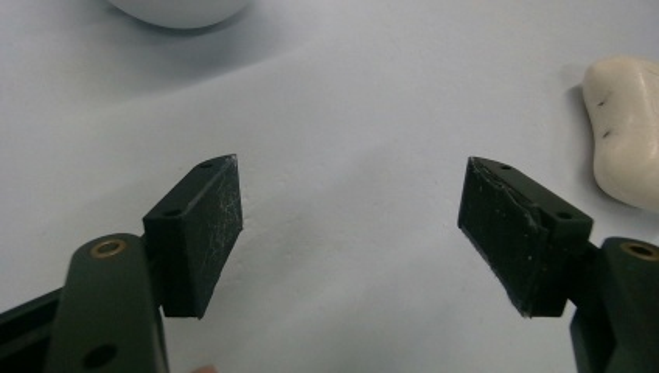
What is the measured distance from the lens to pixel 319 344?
0.121m

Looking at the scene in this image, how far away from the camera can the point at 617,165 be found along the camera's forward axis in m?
0.163

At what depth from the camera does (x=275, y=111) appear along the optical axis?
15.9 centimetres

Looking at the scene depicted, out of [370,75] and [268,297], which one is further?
[370,75]

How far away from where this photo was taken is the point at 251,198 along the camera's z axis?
0.139 metres

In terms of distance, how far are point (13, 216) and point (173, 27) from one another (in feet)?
0.320

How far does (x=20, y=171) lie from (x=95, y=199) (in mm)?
29

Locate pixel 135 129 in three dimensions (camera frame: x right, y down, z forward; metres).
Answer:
(-0.081, -0.024, 0.141)

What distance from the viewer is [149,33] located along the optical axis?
0.162m

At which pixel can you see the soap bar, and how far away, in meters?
[627, 131], 0.169 meters

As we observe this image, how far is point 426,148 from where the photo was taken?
16.8 cm

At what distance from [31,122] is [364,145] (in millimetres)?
138

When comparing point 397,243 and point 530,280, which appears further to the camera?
point 397,243

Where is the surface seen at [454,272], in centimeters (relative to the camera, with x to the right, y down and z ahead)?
(5.3, 3.7, 14.3)

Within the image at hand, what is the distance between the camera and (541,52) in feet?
0.720

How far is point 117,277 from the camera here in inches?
2.44

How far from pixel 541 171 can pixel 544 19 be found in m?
0.129

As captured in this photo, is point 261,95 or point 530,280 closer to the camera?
point 530,280
